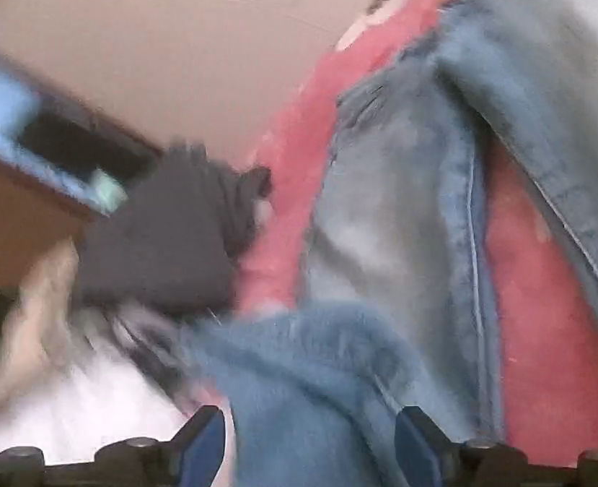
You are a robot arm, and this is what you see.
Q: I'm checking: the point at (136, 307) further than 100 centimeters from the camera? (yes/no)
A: No
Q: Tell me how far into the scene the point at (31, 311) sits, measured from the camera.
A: ~52.1 centimeters
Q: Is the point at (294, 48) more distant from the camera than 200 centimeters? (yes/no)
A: No
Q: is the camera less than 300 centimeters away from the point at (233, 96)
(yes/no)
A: Yes
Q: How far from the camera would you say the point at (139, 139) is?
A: ~214.2 centimeters
